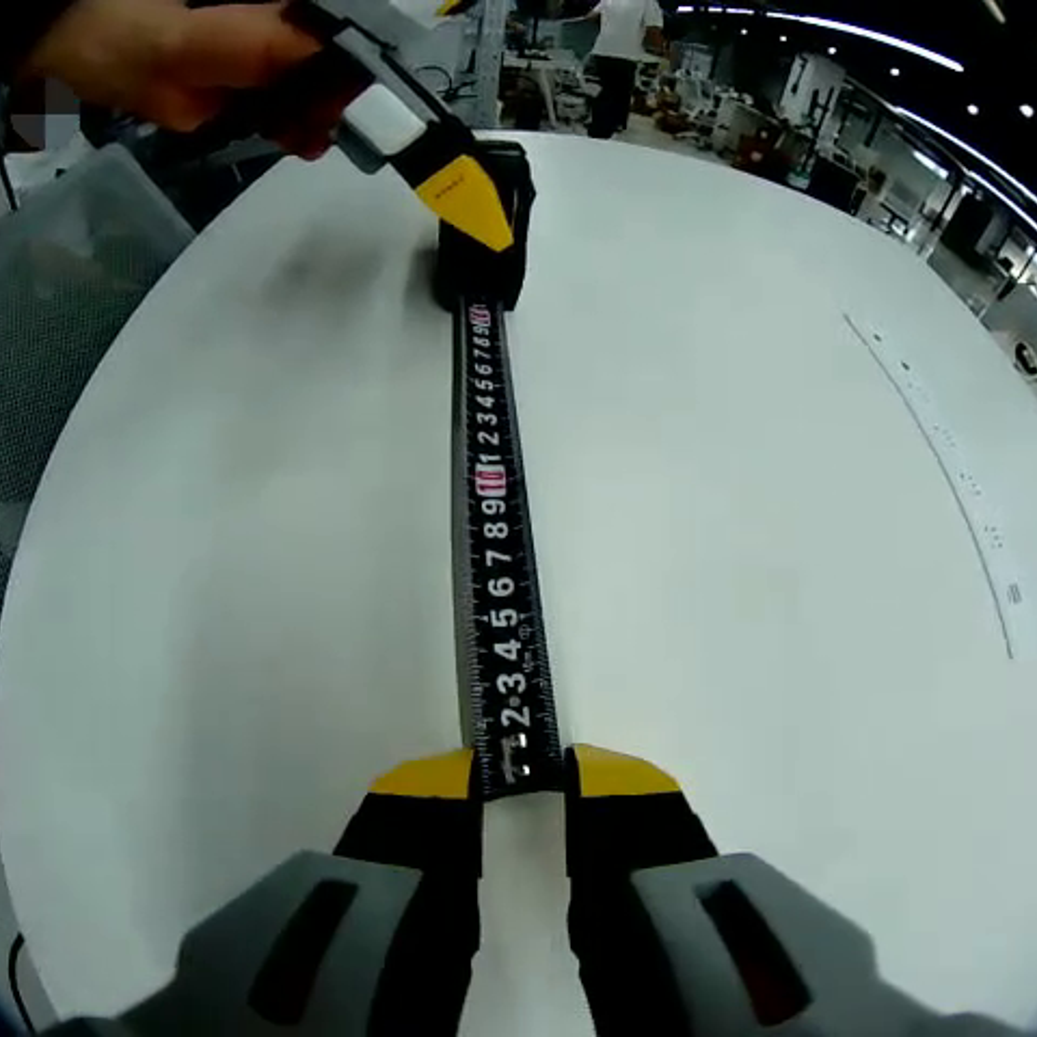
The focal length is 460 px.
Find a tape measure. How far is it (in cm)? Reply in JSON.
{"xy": [502, 636], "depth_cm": 12.6}
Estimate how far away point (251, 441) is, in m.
0.17
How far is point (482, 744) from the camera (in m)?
0.11
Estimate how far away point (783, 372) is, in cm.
22.9
